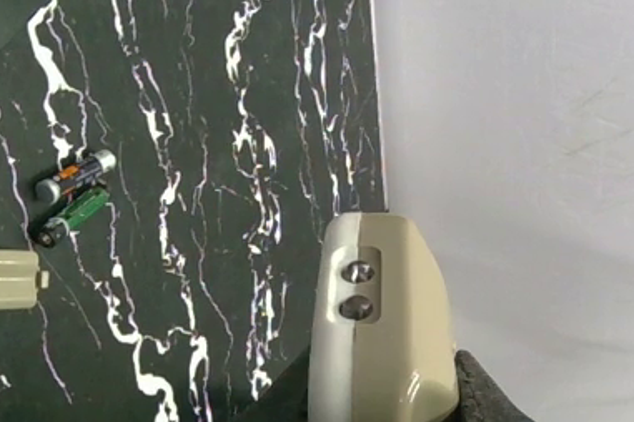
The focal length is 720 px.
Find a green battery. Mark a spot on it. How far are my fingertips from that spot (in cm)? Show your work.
Where the fingertips would meet: pixel (388, 355), depth ~ 14.9 cm
Green battery: pixel (92, 200), depth ~ 32.8 cm
Forward = object depth - fingertip depth = 32.8 - 14.9 = 17.9 cm
Right of the fingertips ~ -13.8 cm
Down from the fingertips ~ -4.9 cm
Straight-line distance = sqrt(forward**2 + right**2 + down**2) = sqrt(17.9**2 + (-13.8)**2 + (-4.9)**2) = 23.1 cm
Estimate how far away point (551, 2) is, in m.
0.670
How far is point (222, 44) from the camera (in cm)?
43.3
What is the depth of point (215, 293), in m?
0.449
